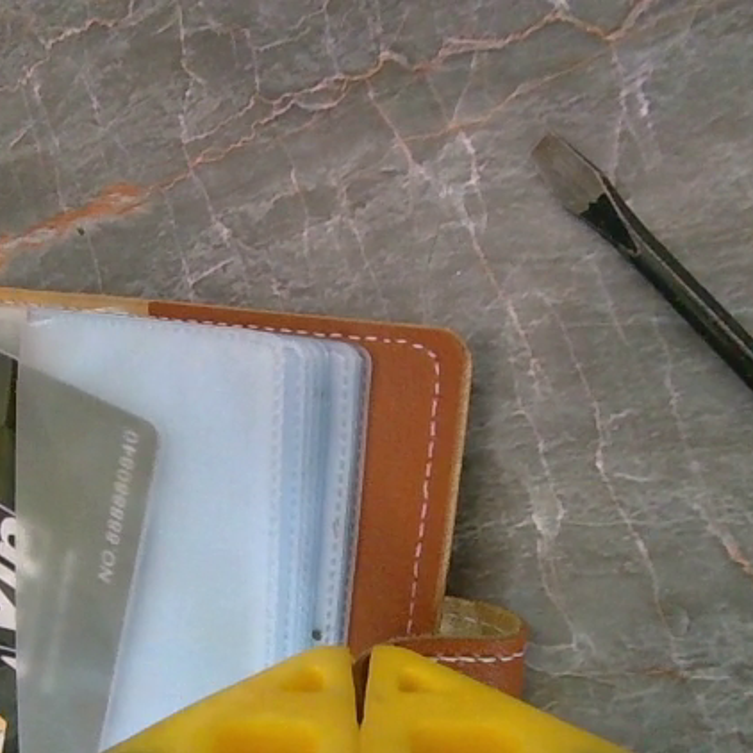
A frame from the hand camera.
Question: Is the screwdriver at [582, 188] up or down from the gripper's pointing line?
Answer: Up

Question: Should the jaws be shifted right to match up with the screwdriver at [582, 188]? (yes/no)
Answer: Yes

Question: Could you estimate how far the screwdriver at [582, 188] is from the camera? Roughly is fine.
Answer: 97 mm

